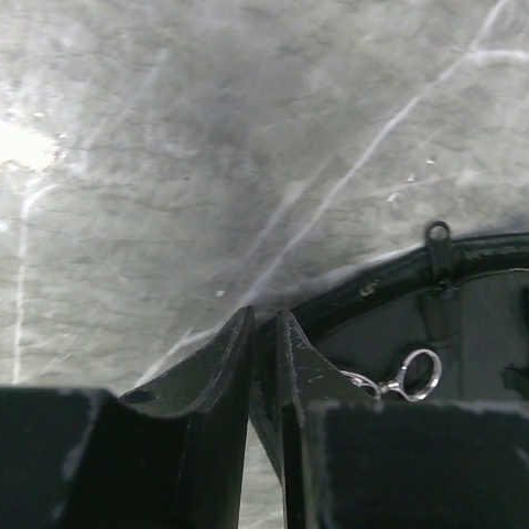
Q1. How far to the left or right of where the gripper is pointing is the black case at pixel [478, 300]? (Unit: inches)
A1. right 3.7

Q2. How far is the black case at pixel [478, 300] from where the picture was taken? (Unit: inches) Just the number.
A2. 7.6

